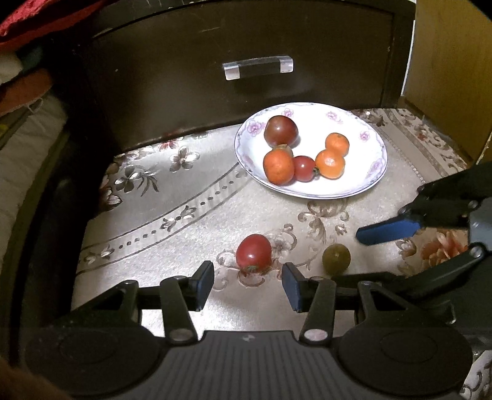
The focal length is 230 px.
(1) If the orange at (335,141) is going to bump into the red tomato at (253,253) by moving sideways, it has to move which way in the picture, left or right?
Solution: left
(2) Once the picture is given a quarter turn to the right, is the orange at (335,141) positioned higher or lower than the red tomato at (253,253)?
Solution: lower
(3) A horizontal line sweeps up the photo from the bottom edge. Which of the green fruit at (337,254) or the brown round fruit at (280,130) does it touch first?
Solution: the green fruit
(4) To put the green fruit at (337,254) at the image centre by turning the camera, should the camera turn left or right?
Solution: right
